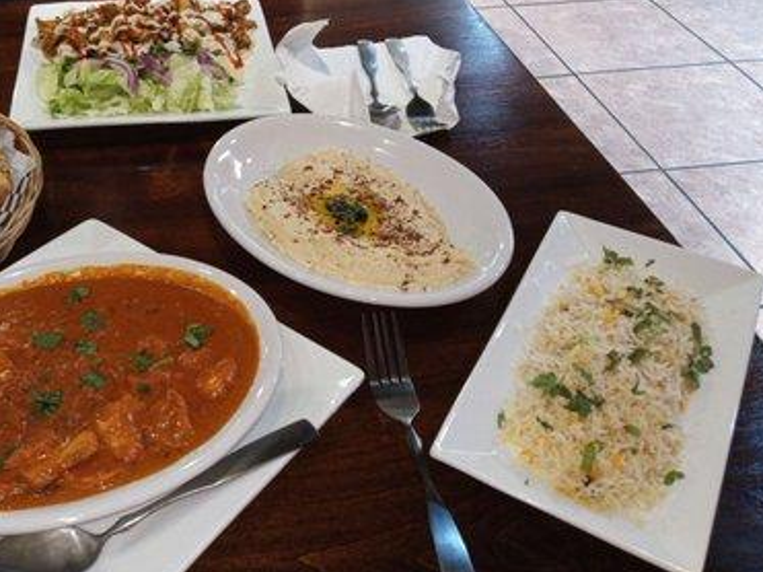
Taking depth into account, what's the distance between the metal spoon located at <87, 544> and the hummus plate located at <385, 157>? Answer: About 37.7 centimeters, straight-line.
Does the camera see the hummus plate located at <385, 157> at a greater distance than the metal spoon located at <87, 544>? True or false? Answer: true
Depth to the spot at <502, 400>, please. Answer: Estimated at 60.4 centimeters.
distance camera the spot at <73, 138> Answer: I'd estimate 84.0 centimeters.
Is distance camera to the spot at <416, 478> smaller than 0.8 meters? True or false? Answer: true
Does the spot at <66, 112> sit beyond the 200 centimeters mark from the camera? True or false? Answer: false
